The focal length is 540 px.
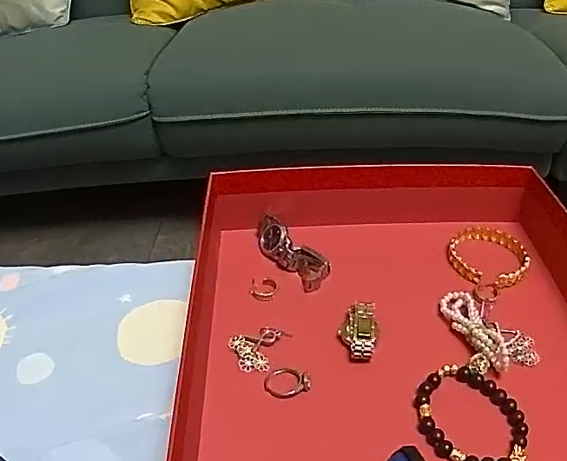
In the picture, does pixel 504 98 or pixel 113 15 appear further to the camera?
pixel 113 15

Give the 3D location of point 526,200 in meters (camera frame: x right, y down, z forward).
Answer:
(0.182, -0.028, 0.375)

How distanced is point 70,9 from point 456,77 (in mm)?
884

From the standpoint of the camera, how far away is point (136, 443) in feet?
0.803

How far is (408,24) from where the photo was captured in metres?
0.893

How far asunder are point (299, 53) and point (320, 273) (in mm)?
564

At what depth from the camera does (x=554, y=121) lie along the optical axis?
800 mm

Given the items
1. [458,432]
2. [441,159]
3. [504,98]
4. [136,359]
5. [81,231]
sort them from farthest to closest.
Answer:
[81,231] > [441,159] > [504,98] > [136,359] > [458,432]

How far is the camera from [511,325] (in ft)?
0.999

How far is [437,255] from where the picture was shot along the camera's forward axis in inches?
14.24

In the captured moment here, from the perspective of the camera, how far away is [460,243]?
0.371 m

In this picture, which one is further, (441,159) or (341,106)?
(441,159)

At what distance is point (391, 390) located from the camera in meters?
0.270

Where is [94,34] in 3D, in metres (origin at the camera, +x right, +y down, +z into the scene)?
(-0.349, -0.393, 0.953)

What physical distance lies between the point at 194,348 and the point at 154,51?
73.9 centimetres

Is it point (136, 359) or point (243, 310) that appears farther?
point (243, 310)

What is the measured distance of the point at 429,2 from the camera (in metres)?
1.012

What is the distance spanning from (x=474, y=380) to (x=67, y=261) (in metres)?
0.909

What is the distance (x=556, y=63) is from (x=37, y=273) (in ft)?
2.794

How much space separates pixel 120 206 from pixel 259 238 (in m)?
0.851

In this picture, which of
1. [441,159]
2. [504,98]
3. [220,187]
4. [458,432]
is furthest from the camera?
[441,159]

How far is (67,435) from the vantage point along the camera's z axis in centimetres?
24.7

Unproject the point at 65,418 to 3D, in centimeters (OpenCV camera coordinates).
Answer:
(-11.5, 9.8, 25.6)
